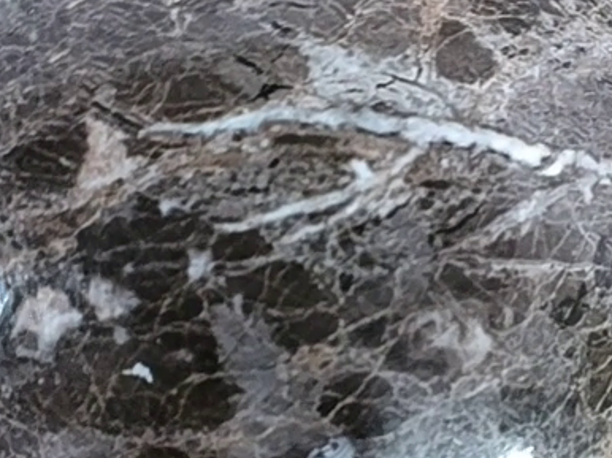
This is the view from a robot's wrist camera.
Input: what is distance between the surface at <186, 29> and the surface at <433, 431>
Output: Roughly 0.105 meters.
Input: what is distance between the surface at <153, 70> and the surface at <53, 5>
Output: Roughly 0.030 meters.
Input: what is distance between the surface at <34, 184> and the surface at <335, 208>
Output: Roughly 0.064 meters.
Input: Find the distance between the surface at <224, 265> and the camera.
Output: Roughly 0.110 meters.
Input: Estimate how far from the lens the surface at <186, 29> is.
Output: Roughly 0.111 meters.
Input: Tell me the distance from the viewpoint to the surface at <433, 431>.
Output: Roughly 0.116 meters.
